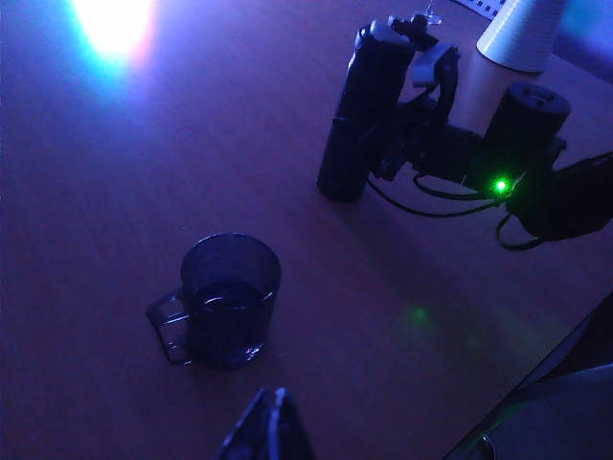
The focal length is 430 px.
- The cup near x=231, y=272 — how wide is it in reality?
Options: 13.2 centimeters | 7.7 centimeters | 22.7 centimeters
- 7.7 centimeters
